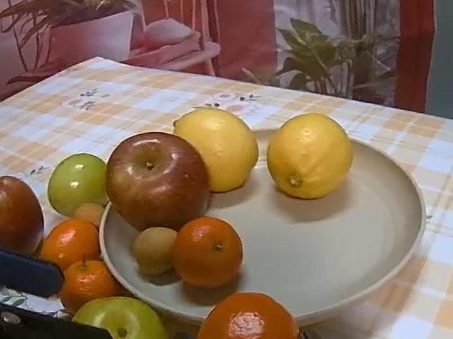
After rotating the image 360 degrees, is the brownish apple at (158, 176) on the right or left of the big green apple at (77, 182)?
right
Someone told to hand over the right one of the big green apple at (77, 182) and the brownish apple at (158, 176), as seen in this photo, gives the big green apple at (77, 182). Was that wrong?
yes
